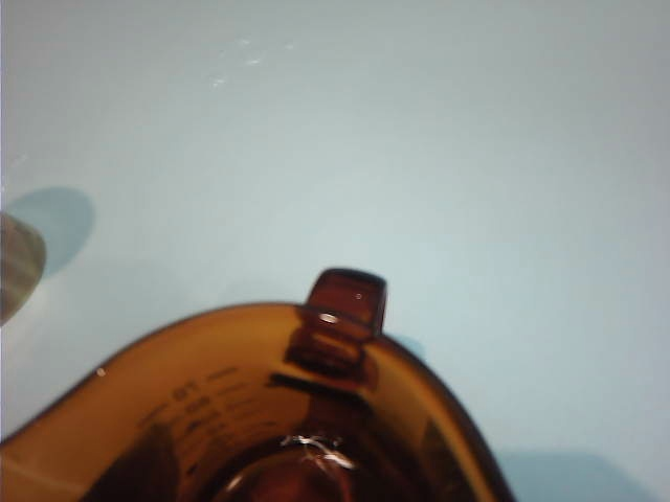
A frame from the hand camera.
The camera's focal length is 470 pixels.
What distance separates the spot at (x=593, y=233) from the spot at (x=388, y=261) (centimetres)? -> 6.2 cm.
Please report the distance between the lens and the spot at (x=528, y=275). Answer in centimetres. -> 13.8 cm.
How much distance separates the camera from the spot at (x=225, y=141) (centimetres)? -> 18.8 cm.
